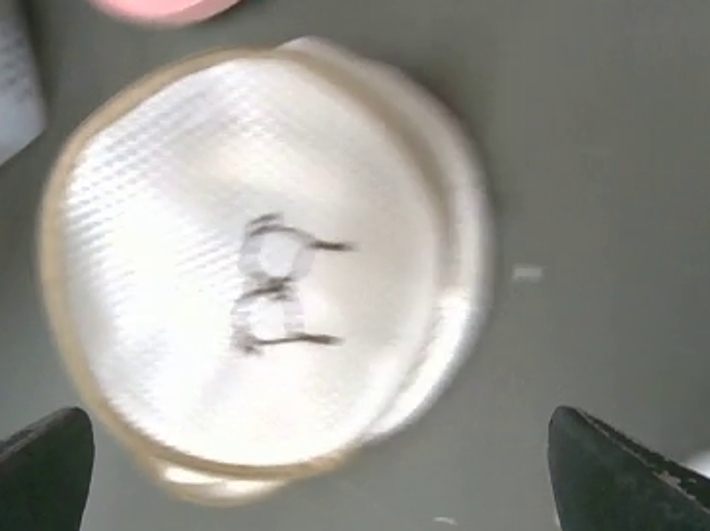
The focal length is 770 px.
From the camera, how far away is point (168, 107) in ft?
0.884

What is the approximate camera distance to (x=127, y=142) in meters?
0.269

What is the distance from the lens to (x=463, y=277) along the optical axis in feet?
1.005

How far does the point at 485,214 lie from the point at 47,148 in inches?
11.24

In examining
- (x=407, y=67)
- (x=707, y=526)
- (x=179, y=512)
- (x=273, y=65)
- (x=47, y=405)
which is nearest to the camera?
(x=707, y=526)

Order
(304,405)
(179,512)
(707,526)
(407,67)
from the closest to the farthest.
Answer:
(707,526) → (304,405) → (407,67) → (179,512)

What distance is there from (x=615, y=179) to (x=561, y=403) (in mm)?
86

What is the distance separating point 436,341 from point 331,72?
11.1 cm

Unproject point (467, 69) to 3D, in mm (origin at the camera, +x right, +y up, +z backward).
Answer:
(46, 81, -322)

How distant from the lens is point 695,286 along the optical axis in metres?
0.270

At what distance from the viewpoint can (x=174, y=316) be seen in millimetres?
291

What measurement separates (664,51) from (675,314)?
0.311 feet

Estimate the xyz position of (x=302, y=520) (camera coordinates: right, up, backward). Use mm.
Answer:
(-25, -119, -348)

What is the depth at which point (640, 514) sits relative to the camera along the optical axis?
0.345ft

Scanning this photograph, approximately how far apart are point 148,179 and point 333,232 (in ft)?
0.229

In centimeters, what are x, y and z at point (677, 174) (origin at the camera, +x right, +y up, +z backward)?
(11.5, 3.2, -27.6)

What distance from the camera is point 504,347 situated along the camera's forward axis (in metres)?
0.304

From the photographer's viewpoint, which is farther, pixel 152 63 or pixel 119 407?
pixel 152 63

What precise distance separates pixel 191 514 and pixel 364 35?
0.250 metres

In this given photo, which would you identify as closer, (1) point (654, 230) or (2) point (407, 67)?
(1) point (654, 230)

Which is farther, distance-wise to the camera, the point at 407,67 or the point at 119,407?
the point at 407,67

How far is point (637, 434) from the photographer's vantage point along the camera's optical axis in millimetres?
276

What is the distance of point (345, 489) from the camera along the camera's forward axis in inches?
13.27
